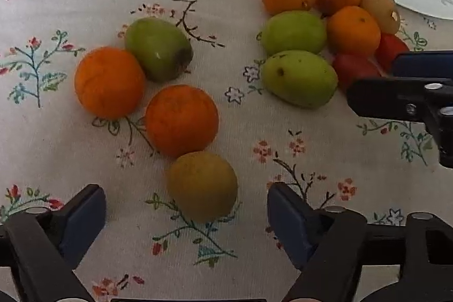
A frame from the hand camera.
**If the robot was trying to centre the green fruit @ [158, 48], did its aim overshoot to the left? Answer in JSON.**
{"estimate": "no"}

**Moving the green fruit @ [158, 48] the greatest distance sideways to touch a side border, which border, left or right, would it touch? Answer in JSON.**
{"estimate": "right"}

